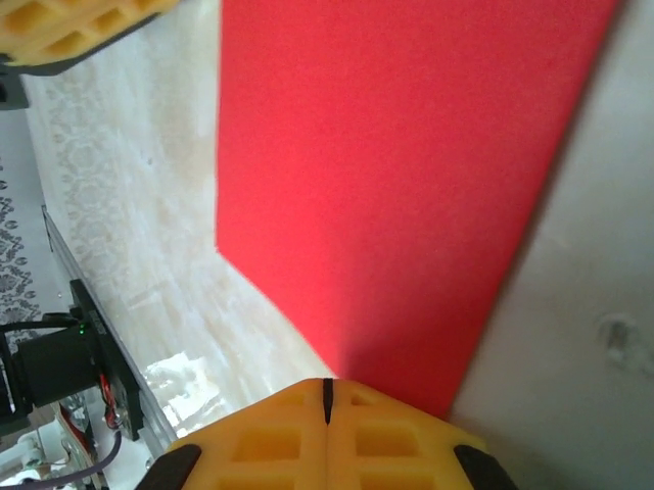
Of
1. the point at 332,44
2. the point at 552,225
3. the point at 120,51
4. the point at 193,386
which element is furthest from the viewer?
the point at 193,386

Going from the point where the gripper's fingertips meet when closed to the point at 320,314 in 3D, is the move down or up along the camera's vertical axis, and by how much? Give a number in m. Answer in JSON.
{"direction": "up", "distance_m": 0.018}

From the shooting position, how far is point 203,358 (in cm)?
18.2

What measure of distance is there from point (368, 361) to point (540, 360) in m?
0.04

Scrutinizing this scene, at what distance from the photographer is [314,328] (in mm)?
107

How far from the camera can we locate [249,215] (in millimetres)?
120

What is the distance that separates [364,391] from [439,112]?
0.06 m

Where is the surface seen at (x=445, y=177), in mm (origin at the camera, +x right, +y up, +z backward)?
(20, 12, -67)

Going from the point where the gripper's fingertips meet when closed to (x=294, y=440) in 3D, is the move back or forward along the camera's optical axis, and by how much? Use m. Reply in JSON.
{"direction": "back", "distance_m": 0.023}

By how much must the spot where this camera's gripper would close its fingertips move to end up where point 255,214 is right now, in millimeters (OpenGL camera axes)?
(-21, 45, -24)

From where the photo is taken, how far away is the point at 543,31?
0.168 ft

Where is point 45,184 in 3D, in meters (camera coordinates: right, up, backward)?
(-0.353, 0.082, -0.498)

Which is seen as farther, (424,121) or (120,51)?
(120,51)

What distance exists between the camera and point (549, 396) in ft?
0.20

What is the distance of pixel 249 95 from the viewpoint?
10.6 centimetres

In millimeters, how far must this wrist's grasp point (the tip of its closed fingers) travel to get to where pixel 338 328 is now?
17

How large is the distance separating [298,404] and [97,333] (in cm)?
36.6

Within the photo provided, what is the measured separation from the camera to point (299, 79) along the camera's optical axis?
8.9 centimetres

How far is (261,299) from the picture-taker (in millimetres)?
127

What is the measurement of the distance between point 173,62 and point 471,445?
14.3 centimetres

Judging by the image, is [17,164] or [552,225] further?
[17,164]

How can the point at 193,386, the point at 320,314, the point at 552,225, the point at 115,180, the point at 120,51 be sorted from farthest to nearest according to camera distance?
the point at 115,180 > the point at 193,386 > the point at 120,51 > the point at 320,314 > the point at 552,225

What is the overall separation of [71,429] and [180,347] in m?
0.73

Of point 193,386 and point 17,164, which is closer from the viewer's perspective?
point 193,386

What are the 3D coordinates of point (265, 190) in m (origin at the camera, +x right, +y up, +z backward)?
(-0.017, 0.016, -0.111)

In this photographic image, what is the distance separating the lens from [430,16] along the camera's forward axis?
0.205 feet

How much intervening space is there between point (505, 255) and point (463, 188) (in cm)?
1.3
